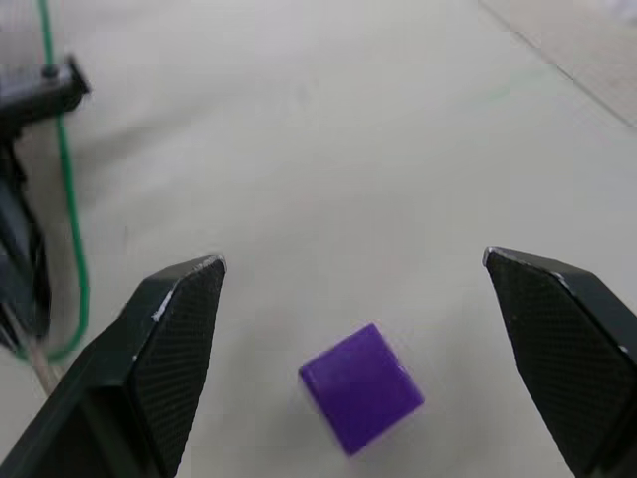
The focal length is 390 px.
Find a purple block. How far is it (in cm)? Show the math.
Pixel: (356, 380)
Edge pixels: (333, 347), (387, 428)
Size in the image = sqrt((387 - 333)^2 + (428 - 347)^2) = 97 px
Physical size: about 2.4 cm
Distance = focal length * physical size / size in the image = 390 * 2.4 / 97 = 9.6 cm
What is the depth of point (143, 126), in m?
0.180
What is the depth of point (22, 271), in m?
0.121
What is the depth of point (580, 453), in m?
0.066
